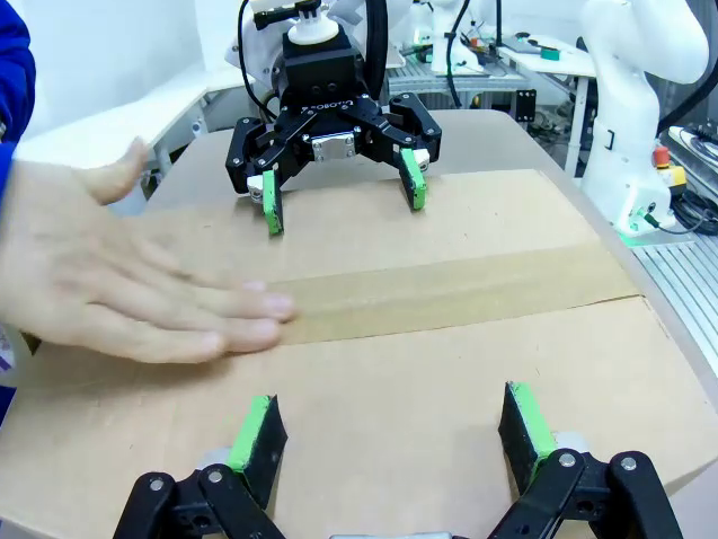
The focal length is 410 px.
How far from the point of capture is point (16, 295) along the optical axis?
4.99 inches

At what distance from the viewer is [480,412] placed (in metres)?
0.140

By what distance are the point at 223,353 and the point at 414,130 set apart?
20.9 centimetres

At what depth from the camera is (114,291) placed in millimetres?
160

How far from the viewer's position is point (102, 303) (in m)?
0.157

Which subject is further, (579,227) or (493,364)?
(579,227)

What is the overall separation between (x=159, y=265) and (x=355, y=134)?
0.164 metres

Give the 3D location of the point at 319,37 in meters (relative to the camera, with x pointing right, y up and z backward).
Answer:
(-0.029, 0.172, -0.269)

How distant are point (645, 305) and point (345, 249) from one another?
17.2 cm

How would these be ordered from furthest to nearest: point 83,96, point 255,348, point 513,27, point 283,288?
point 513,27
point 83,96
point 283,288
point 255,348

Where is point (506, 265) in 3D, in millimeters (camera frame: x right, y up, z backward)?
(81, 2, -215)

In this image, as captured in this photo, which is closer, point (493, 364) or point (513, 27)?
point (493, 364)

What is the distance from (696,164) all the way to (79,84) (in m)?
2.230

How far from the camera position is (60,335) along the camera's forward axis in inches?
5.49

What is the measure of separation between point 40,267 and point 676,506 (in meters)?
0.381

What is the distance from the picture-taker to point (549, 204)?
0.846 ft

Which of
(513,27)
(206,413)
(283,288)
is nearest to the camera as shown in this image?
(206,413)

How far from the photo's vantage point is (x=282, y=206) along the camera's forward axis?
0.929 ft

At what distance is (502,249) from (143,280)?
7.53 inches

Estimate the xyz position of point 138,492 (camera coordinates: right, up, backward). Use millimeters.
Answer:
(-56, -56, -82)

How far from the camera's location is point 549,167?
0.523 m

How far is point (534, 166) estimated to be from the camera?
0.527m
